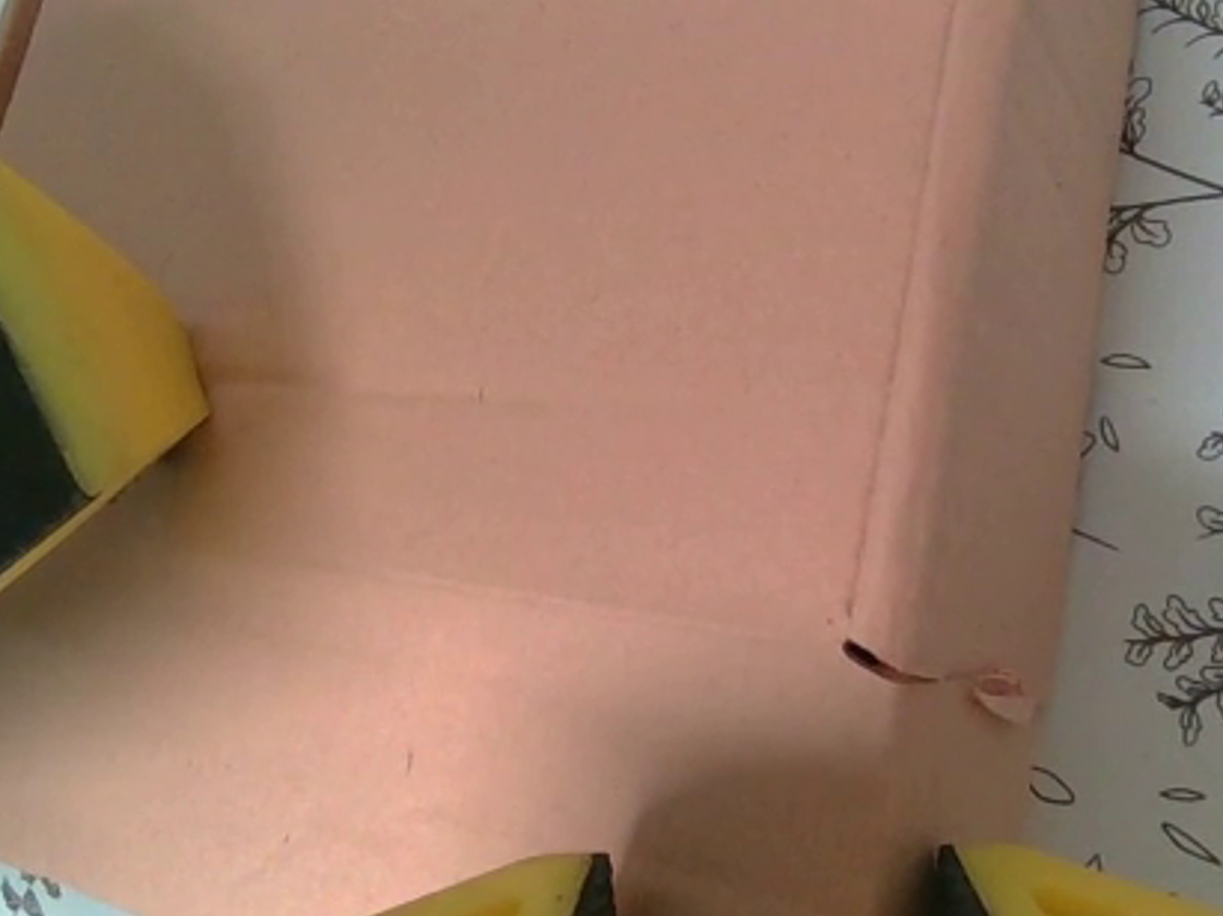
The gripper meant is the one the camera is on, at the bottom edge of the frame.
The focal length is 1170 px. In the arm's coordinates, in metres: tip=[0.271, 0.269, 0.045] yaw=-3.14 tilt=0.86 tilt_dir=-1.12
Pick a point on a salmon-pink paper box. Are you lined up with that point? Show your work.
Salmon-pink paper box: at (596, 138)
Where the gripper would land, going straight down: (776, 905)
Error right in the image ≈ -0.011 m
Error up in the image ≈ 0.068 m
Image right, in the arm's axes = (cos(yaw), sin(yaw)) = (cos(-3.14), sin(-3.14)) = (-1.000, -0.002)
Image up, in the arm's axes = (-sin(yaw), cos(yaw)) = (0.002, -1.000)
Move = error right * image right + error up * image up = -0.011 * (-1.000, -0.002) + 0.068 * (0.002, -1.000) = (0.011, -0.068) m
Goal = tip + move = (0.271, 0.269) + (0.011, -0.068) = (0.282, 0.201) m
Length of the move = sqrt(0.011^2 + (-0.068)^2) = 0.069 m
Lined up (within 0.02 m)? 0.069 >= 0.02, so no
